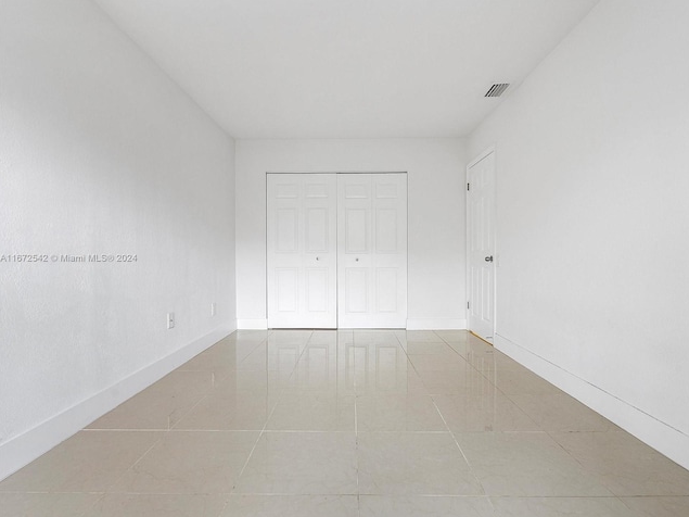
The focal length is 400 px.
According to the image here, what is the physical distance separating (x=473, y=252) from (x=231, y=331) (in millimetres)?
3101

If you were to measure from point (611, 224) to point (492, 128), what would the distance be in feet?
7.22

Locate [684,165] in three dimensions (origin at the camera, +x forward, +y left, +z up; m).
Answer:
(1.76, -1.51, 0.41)

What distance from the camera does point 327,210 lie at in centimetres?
514

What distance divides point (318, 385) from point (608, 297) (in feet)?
6.32

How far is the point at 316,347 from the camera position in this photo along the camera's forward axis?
162 inches

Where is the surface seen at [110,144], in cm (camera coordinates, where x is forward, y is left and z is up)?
(246, 146, 71)

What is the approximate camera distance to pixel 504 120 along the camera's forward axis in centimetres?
380

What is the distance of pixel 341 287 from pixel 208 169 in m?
2.15

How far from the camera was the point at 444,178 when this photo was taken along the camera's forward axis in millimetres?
5053

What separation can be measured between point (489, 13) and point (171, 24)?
1999 millimetres

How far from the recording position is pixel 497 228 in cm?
394

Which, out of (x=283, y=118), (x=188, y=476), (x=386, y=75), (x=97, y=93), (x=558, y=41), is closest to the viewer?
(x=188, y=476)

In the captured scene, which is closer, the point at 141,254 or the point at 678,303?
the point at 678,303

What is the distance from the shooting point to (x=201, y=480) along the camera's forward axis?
1623 mm

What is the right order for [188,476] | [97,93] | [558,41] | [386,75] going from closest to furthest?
[188,476] → [97,93] → [558,41] → [386,75]

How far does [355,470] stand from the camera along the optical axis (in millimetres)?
1697

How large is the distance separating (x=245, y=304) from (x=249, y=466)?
11.6 feet

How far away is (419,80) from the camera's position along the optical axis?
336cm

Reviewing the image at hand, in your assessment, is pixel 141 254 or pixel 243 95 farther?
pixel 243 95

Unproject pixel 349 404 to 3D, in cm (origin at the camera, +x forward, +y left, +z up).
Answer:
(246, -3, -91)

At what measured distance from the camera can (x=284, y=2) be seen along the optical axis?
2.32m

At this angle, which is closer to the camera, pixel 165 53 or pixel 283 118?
pixel 165 53
